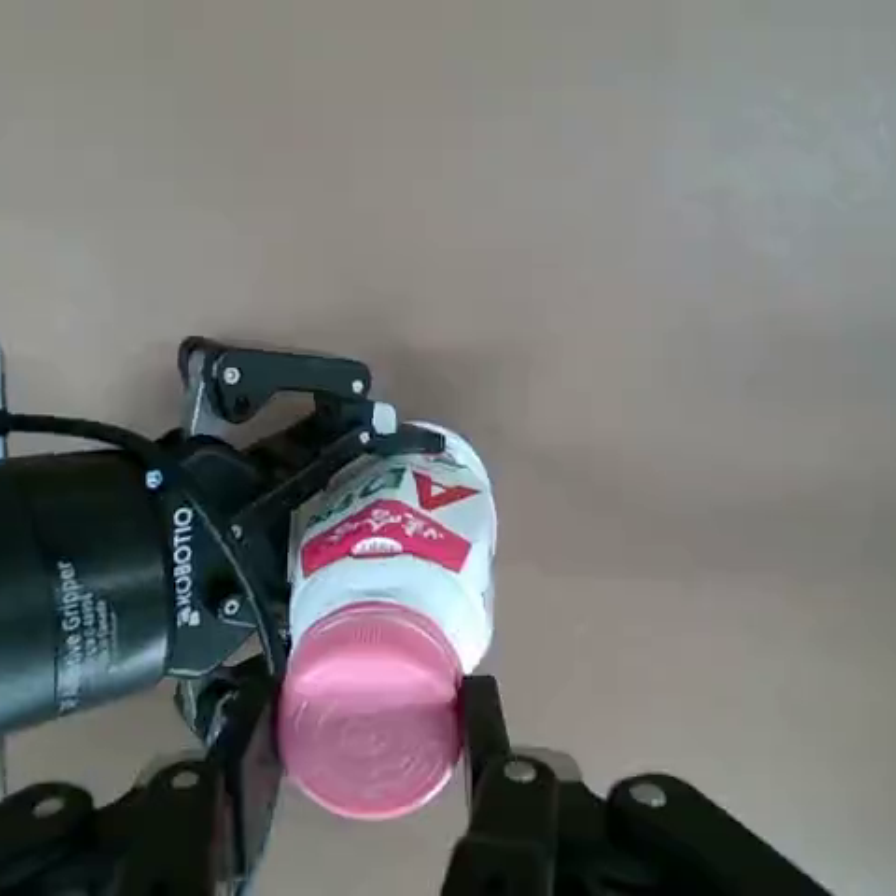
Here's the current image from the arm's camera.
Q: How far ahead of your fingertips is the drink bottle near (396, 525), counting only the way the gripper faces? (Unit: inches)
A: Something like 1.8in.
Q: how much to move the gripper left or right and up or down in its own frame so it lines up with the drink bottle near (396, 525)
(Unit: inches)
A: Move 0.1in to the right and 1.2in up.
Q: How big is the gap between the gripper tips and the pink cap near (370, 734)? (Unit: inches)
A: 0.4in.
